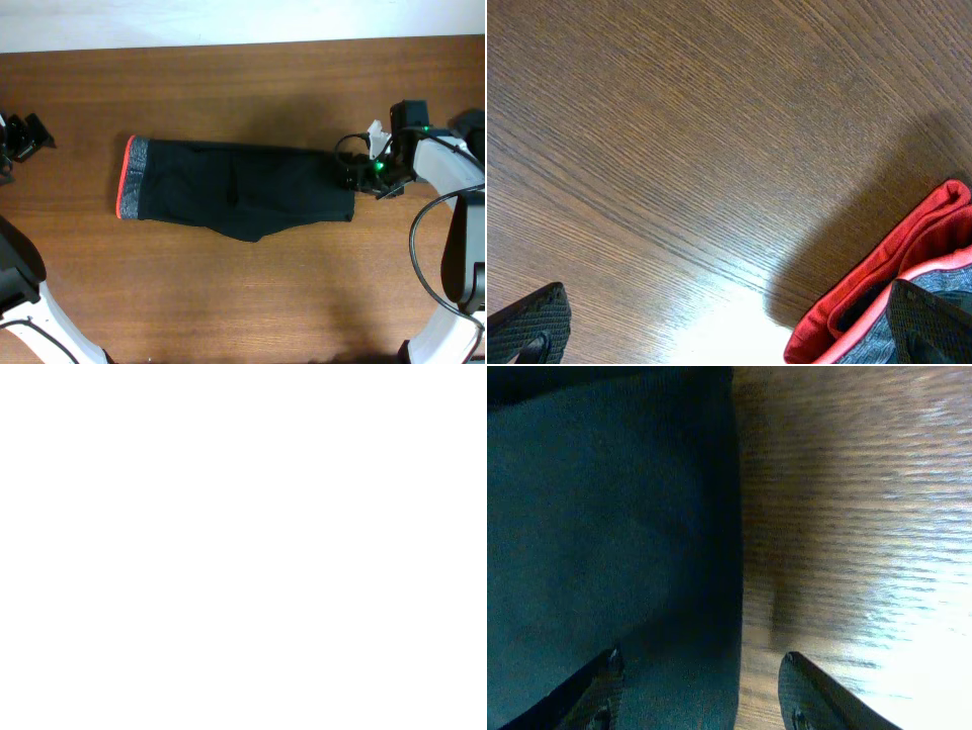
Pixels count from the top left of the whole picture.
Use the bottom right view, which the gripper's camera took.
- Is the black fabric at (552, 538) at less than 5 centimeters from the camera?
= No.
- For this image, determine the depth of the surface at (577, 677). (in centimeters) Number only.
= 7.0
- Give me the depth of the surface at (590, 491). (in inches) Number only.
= 4.0
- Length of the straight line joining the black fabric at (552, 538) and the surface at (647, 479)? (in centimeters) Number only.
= 4.4
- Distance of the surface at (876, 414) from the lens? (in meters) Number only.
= 0.080
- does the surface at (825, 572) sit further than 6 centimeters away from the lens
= Yes.
